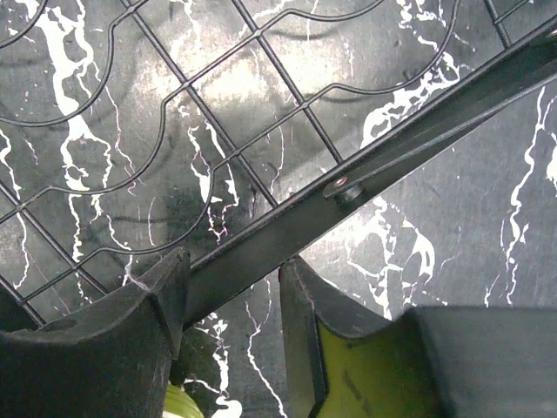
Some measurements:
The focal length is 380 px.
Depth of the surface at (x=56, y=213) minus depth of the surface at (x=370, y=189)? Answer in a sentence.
It's 4.5 cm deeper.
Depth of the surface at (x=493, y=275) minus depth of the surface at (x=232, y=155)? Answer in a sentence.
It's 4.0 cm deeper.
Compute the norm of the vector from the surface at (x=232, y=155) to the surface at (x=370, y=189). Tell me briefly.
About 7.9 cm apart.
